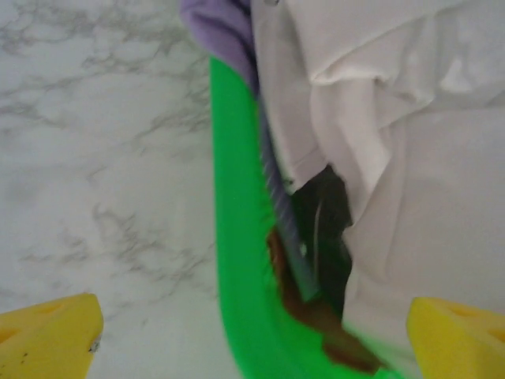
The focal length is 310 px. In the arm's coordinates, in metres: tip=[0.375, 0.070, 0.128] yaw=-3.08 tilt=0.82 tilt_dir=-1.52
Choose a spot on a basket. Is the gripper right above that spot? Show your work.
Basket: pixel (237, 237)
Spot straight below the gripper: (253, 313)
Offset right in the image ≈ -0.006 m
Offset up in the image ≈ 0.028 m
Image right, in the arm's axes = (cos(yaw), sin(yaw)) = (cos(-3.08), sin(-3.08)) = (-0.998, -0.062)
Image up, in the arm's axes = (-sin(yaw), cos(yaw)) = (0.062, -0.998)
Move = offset right × image right + offset up × image up = -0.006 × (-0.998, -0.062) + 0.028 × (0.062, -0.998) = (0.008, -0.028) m
Target = tip + move = (0.375, 0.070) + (0.008, -0.028) = (0.383, 0.042) m
Length of the move = √(0.008² + (-0.028)²) = 0.029 m
Lined up (within 0.02 m)? 0.029 ≥ 0.02, so no
